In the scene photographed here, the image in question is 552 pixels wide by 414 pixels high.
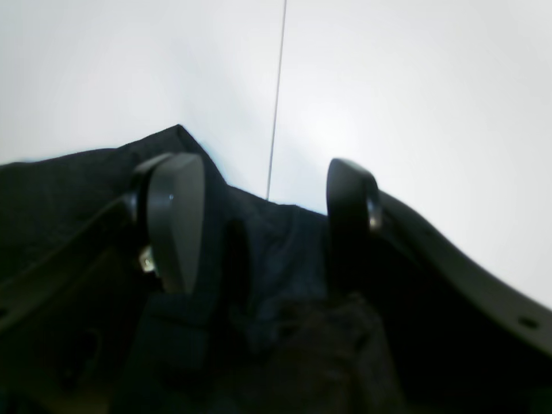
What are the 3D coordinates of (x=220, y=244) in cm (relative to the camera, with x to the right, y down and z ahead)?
(-3.4, 2.3, 19.3)

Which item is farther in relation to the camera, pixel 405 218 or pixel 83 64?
pixel 83 64

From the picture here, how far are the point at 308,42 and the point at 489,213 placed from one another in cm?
16.6

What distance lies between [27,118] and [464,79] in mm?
325

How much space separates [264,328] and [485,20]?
0.245m

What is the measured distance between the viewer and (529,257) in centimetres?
20.2

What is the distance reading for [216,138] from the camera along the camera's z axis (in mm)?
225

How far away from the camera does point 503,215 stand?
0.671ft

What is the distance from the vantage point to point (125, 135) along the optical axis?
232mm

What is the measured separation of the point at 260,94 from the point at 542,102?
182 millimetres

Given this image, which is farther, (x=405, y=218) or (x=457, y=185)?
(x=457, y=185)

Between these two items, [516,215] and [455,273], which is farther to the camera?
[516,215]

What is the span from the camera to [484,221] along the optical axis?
8.07 inches

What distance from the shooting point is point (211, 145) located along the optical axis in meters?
0.225

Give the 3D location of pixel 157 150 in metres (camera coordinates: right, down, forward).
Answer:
(-0.085, -0.040, 0.224)

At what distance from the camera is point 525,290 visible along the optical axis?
0.201 meters

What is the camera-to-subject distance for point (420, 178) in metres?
0.210

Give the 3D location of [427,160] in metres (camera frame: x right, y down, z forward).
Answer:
(0.099, -0.031, 0.211)

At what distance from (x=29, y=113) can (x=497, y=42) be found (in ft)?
1.135

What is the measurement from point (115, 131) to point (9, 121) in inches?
3.73

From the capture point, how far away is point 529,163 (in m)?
0.205
